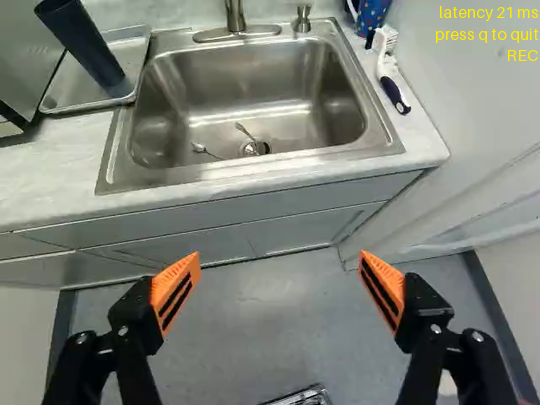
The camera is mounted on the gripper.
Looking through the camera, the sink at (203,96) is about 671 mm away.
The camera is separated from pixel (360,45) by 566 mm.
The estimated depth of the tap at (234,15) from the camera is 546 mm.
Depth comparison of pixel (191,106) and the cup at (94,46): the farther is pixel (191,106).
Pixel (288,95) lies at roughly 716 mm from the camera.
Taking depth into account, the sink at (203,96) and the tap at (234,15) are 237 mm apart.
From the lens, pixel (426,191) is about 490 mm away.
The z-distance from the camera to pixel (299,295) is 1109 mm.
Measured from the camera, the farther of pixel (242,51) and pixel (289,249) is pixel (289,249).
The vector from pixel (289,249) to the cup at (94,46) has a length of 967 mm.
